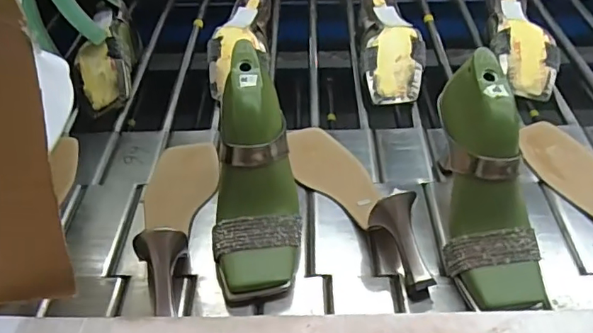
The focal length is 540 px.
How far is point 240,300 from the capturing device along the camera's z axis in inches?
19.31

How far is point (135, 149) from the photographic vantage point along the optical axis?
653 millimetres

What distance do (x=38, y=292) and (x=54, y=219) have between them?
72 mm

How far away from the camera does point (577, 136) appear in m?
0.655

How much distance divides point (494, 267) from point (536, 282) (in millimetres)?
46

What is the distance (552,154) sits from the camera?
0.632m

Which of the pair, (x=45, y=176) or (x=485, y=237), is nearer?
(x=45, y=176)

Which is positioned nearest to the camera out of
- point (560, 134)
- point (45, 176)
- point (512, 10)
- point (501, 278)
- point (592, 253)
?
point (45, 176)

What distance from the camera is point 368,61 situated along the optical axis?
28.24 inches

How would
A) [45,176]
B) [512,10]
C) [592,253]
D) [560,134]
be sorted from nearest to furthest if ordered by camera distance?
[45,176] → [592,253] → [560,134] → [512,10]

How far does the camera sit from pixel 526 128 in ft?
2.175

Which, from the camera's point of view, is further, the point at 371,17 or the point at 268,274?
the point at 371,17

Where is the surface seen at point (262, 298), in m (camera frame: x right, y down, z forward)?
(-0.031, 0.120, 0.495)

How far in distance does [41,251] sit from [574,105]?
2.720 feet

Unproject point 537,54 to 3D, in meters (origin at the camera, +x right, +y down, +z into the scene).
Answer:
(0.317, -0.148, 0.720)

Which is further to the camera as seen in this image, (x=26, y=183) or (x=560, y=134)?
(x=560, y=134)

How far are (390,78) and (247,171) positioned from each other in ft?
0.950

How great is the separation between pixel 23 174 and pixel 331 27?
862 mm

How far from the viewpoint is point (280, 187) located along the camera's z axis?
1.722ft

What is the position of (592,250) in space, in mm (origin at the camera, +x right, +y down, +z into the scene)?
(288, 82, 534)

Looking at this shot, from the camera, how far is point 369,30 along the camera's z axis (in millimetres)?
790

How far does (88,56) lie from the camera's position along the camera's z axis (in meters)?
0.710

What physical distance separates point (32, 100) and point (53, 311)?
0.705ft
